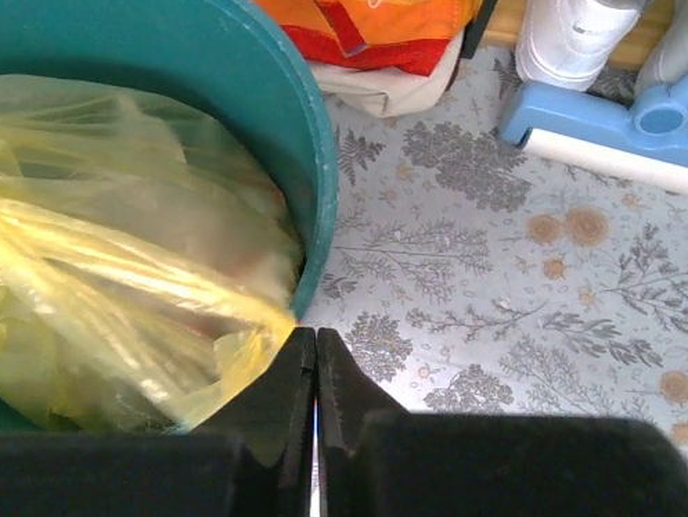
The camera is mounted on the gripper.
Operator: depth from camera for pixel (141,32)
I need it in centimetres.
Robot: 28.4
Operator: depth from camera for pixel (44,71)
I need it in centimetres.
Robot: 29.7
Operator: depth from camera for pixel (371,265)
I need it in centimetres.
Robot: 49.5
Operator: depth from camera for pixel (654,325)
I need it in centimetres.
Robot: 49.0
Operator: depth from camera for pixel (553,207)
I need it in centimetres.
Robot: 52.0
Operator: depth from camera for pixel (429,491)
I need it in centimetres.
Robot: 3.0
